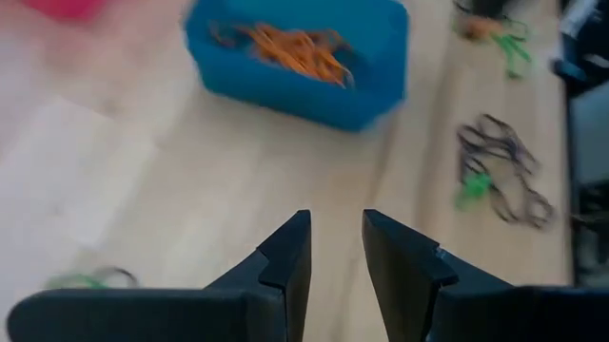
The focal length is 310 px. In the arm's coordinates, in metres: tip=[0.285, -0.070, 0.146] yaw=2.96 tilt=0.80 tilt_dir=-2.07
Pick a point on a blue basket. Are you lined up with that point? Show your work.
Blue basket: pixel (368, 22)
Spot straight below the gripper: (261, 270)
Gap right in the picture ≈ 0.088 m
Gap up in the picture ≈ 0.245 m
Picture right, in the arm's axes = (cos(yaw), sin(yaw)) = (cos(2.96), sin(2.96)) = (-0.984, 0.181)
Picture up, in the arm's axes = (-sin(yaw), cos(yaw)) = (-0.181, -0.984)
Move = gap right × picture right + gap up × picture up = 0.088 × (-0.984, 0.181) + 0.245 × (-0.181, -0.984) = (-0.131, -0.225) m
Goal = tip + move = (0.285, -0.070) + (-0.131, -0.225) = (0.154, -0.295) m
Length of the move = √((-0.131)² + (-0.225)²) = 0.260 m
Lined up (within 0.02 m)? 0.260 ≥ 0.02, so no
